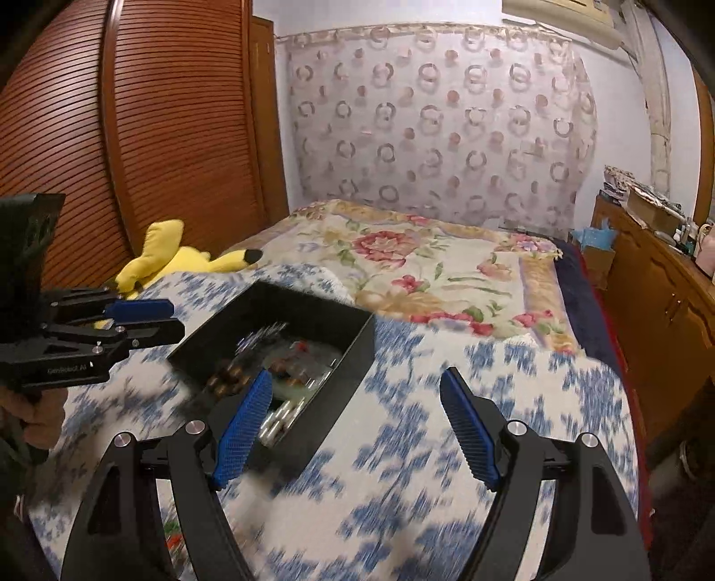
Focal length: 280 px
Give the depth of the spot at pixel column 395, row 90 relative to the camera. 1.50 m
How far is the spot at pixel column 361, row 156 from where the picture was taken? 1.89 m
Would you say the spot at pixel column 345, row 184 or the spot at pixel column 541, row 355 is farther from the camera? the spot at pixel column 345, row 184
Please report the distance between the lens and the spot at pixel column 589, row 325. 0.63 m
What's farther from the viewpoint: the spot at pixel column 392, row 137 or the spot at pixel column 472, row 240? the spot at pixel column 392, row 137
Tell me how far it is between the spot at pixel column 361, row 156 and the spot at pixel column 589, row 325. 1.85 m
